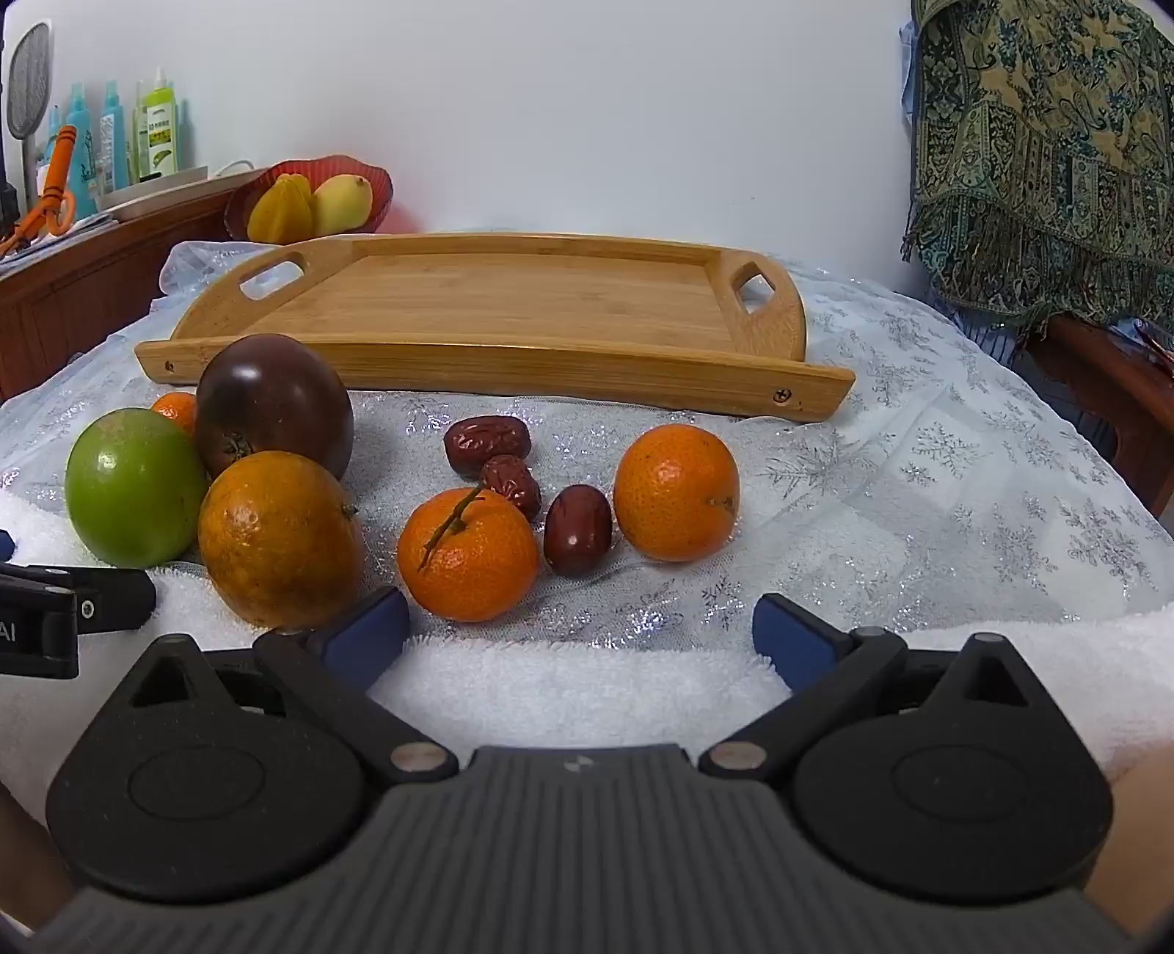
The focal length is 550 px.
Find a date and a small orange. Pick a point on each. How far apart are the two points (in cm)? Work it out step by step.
Date: at (475, 439), depth ≈ 19.0 cm
Small orange: at (674, 494), depth ≈ 15.0 cm
Gap in the image plane ≈ 6.6 cm
Depth gap = 19.0 - 15.0 = 4.0 cm
Distance = √(gap in the image plane² + depth gap²) = √(6.6² + 4.0²) = 7.7 cm
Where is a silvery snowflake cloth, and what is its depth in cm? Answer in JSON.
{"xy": [943, 501], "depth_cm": 19.3}
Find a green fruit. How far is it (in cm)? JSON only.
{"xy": [136, 481], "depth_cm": 13.3}
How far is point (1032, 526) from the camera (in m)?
0.184
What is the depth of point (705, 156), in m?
0.631
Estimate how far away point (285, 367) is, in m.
0.161
